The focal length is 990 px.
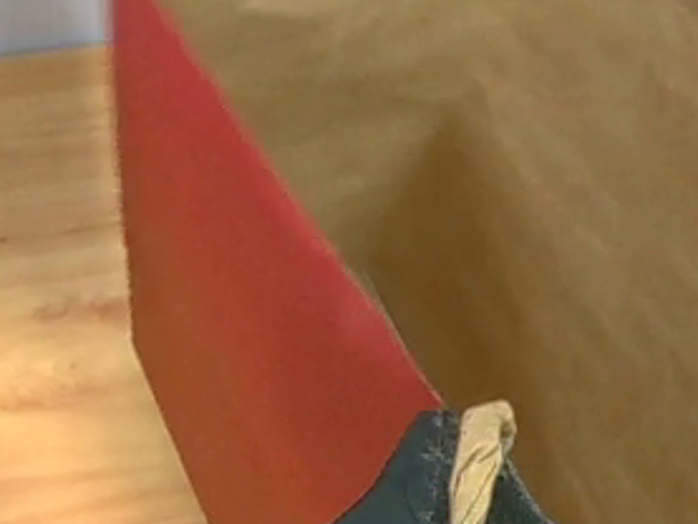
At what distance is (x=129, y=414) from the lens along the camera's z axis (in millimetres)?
439

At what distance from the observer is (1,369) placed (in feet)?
1.446

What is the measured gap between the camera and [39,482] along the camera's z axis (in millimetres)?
425

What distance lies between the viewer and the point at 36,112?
48.5 centimetres

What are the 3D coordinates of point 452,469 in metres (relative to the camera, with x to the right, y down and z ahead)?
(0.013, 0.025, 0.118)

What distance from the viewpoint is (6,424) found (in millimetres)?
433

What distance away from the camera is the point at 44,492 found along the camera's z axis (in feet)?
1.392

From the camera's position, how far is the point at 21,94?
0.487m

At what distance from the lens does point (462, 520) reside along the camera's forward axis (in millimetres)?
100

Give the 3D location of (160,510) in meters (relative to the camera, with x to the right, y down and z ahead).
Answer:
(-0.080, 0.106, 0.426)

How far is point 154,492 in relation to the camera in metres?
0.428
